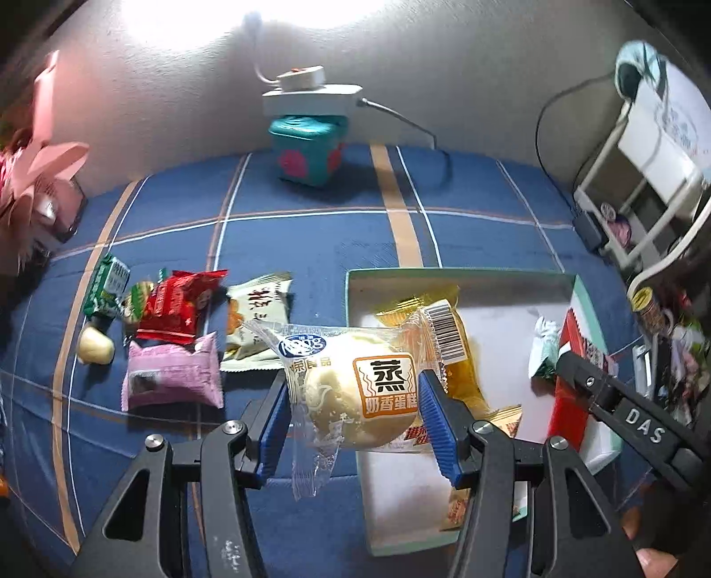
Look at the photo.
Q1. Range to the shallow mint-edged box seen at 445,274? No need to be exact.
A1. 24 cm.

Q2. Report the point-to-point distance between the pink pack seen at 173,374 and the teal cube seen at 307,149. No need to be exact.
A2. 27 cm.

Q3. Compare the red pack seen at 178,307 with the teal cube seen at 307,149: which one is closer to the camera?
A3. The red pack.

